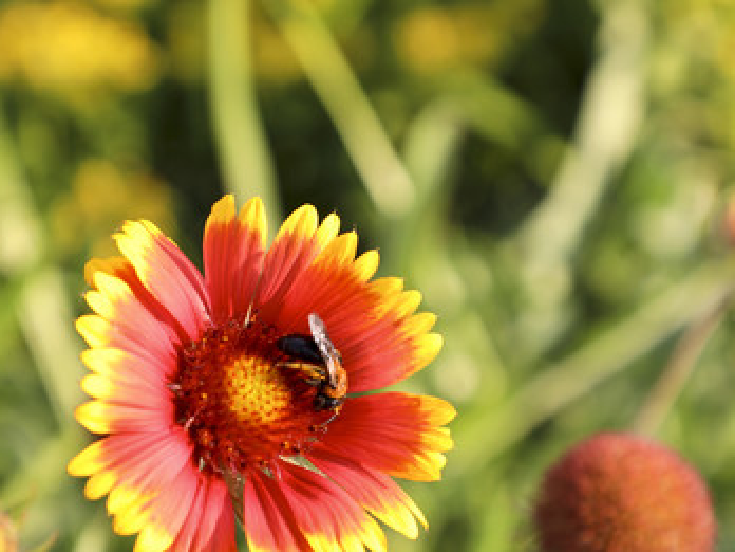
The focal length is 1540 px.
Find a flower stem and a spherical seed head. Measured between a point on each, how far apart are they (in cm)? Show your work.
Flower stem: pixel (679, 369), depth ≈ 32.6 cm
Spherical seed head: pixel (626, 525), depth ≈ 25.4 cm
Difference in the image plane ≈ 3.7 cm
Depth difference = 32.6 - 25.4 = 7.2 cm
Distance = √(difference in the image plane² + depth difference²) = √(3.7² + 7.2²) = 8.1 cm
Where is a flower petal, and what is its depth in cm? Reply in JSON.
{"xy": [360, 316], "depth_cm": 23.1}
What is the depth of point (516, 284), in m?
0.405
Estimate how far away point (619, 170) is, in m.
0.447
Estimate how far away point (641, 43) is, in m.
0.455
